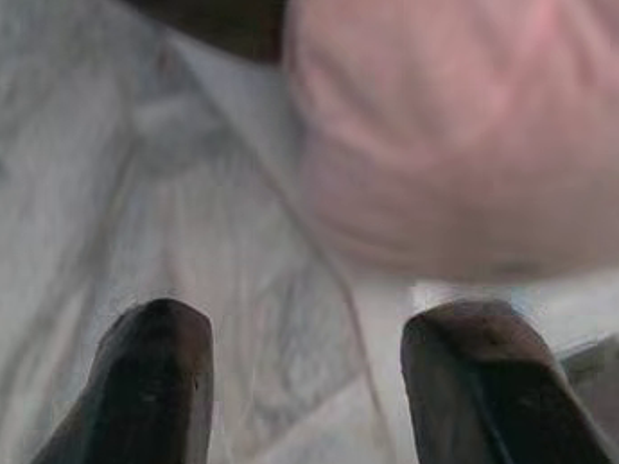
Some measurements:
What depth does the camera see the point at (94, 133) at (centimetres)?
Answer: 68.3 centimetres
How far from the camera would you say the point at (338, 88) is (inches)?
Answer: 13.5 inches
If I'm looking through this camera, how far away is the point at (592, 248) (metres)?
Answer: 0.438 metres
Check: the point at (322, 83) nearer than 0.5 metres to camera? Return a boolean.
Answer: True
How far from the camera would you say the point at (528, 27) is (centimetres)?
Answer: 32.6 centimetres
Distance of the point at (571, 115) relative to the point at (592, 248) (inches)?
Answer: 4.9 inches
